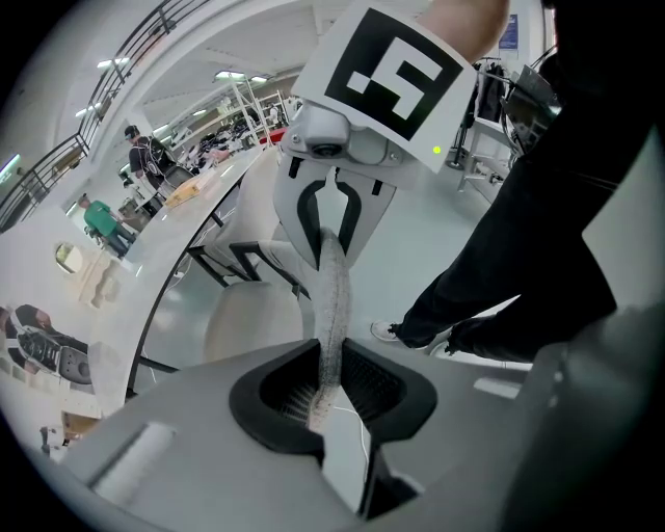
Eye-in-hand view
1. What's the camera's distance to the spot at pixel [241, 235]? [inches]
That's 19.0in.
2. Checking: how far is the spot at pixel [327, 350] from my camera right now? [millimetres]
Roughly 99mm from the viewpoint.
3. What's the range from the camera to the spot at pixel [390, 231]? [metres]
The spot at pixel [390, 231] sits about 1.212m away.
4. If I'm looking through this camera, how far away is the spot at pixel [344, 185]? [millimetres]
It's 115mm away.
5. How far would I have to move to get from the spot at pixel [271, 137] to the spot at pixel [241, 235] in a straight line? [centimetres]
Best guess: 318.0cm.
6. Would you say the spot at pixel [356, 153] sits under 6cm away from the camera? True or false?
false
